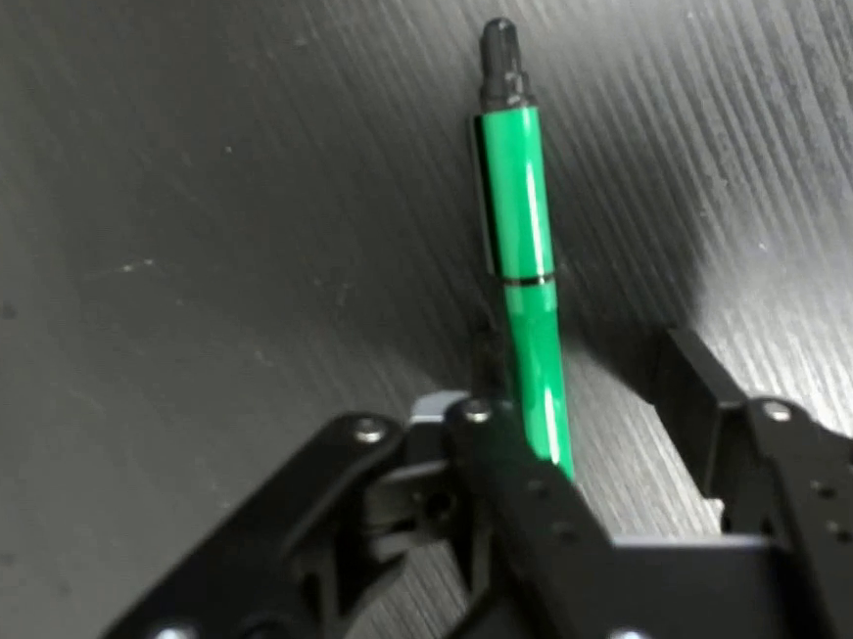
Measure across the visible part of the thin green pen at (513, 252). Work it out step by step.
Real size ≈ 1.4 cm
Endpoints: (487, 255), (552, 248)
Size in pixels = √((552 - 487)² + (255 - 248)²) = 65 px
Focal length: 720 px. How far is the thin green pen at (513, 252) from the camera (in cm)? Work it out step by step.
Distance from the camera = focal length · real size / size in pixels = 720 · 1.4 / 65 = 15.5 cm
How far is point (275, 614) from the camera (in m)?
0.083
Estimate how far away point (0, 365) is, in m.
0.172
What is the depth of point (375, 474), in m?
0.110
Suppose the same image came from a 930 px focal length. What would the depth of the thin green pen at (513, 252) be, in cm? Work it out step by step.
Distance from the camera = focal length · real size / size in pixels = 930 · 1.4 / 65 = 20.0 cm
